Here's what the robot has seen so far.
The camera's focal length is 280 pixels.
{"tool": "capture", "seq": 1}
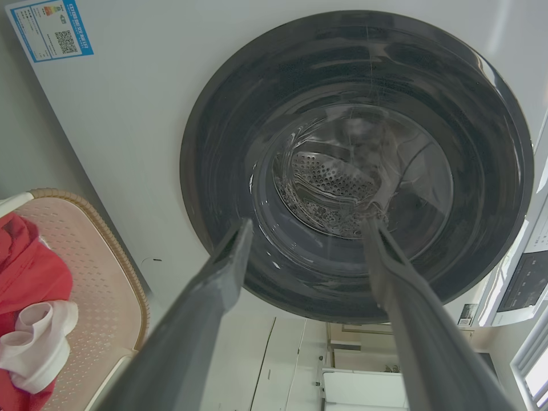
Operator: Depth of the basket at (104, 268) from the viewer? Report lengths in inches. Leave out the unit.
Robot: 17.3
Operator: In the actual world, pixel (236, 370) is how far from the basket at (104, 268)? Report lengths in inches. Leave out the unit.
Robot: 45.6
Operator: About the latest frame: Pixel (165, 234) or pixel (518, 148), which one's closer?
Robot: pixel (518, 148)
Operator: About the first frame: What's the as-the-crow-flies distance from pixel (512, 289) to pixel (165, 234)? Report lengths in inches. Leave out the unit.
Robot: 24.1
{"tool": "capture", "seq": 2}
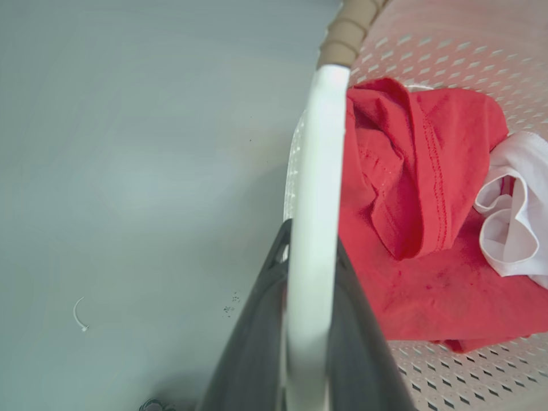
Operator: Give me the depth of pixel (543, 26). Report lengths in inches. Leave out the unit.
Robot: 5.2
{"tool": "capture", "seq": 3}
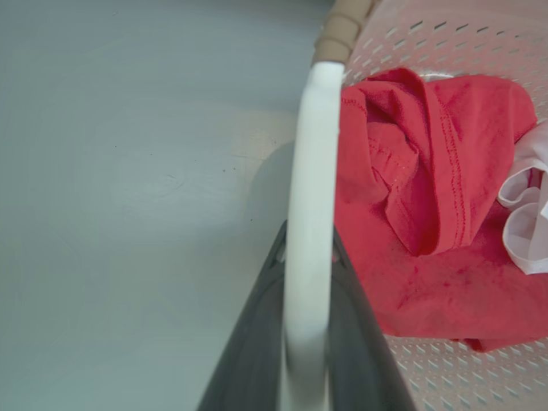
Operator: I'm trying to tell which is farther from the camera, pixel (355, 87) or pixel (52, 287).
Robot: pixel (52, 287)
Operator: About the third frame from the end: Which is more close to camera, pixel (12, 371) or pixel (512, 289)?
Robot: pixel (12, 371)
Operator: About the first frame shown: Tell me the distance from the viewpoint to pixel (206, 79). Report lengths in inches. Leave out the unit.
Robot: 14.6
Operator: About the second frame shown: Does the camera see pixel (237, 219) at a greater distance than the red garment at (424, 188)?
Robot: Yes
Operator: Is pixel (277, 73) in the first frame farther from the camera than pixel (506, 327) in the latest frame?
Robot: Yes
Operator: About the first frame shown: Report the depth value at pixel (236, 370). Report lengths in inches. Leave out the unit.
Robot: 53.1
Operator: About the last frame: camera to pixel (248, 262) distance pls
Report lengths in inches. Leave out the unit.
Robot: 8.1
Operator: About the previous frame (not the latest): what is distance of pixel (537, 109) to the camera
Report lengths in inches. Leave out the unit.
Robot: 7.6
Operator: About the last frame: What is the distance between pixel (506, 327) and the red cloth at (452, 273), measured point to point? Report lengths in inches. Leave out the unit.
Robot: 1.8
